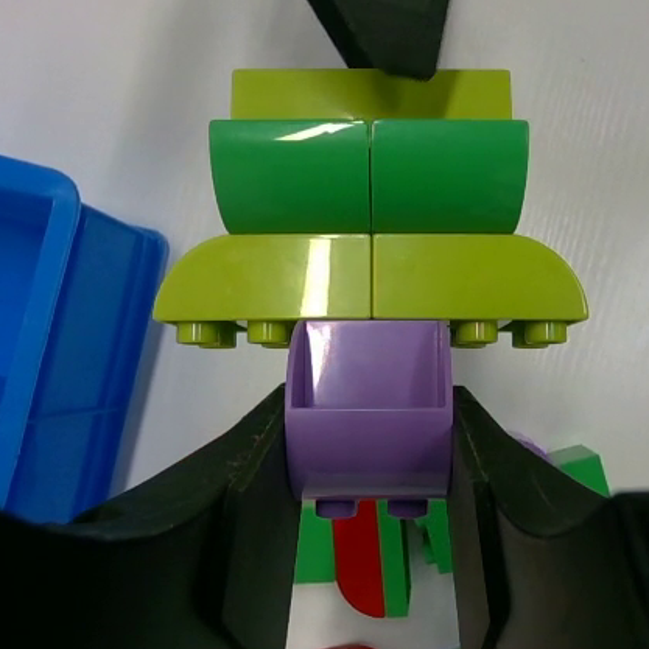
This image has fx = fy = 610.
Which half, bottom or top, does the blue tray at (35, 366) occupy after the frame is given a three-quarter turn anticlockwise?
Top
Which way, right or left, should you tell someone standing behind the camera and facing the same way to turn so the green lego at (444, 176) is straight ahead?
Right
